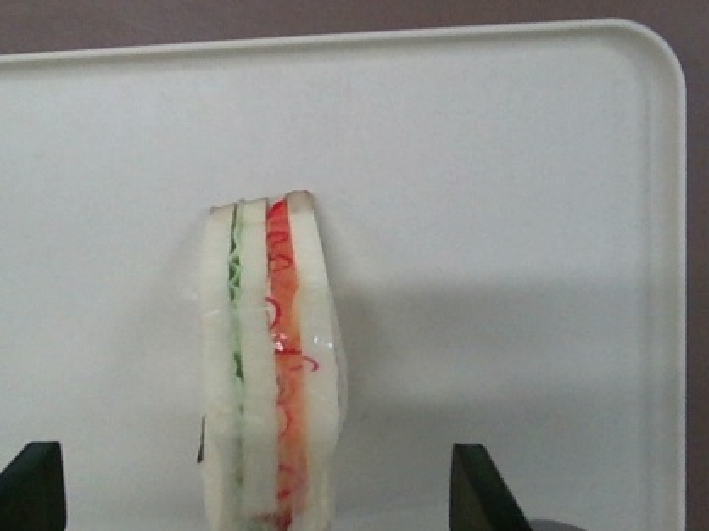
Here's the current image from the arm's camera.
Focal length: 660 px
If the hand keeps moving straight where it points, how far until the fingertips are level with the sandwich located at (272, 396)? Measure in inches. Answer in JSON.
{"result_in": 2.7}
